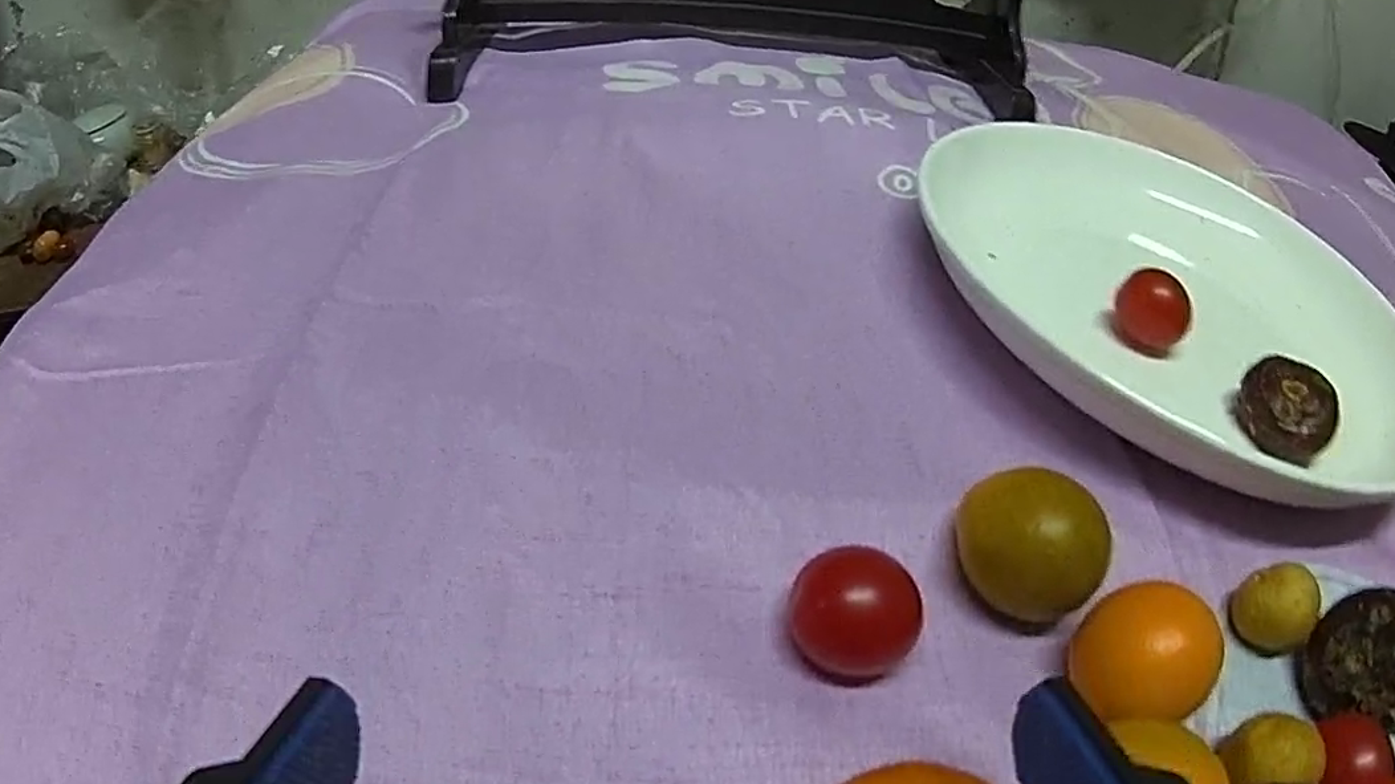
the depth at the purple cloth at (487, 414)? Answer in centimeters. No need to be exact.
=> 23 cm
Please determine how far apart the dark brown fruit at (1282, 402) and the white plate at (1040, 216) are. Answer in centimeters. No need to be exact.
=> 15 cm
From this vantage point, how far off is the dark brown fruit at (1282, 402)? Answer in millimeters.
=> 224 mm
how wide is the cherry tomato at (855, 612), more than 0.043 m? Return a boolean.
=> false
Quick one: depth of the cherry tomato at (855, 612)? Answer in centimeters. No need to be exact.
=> 17 cm
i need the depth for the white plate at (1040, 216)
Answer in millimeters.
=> 336 mm
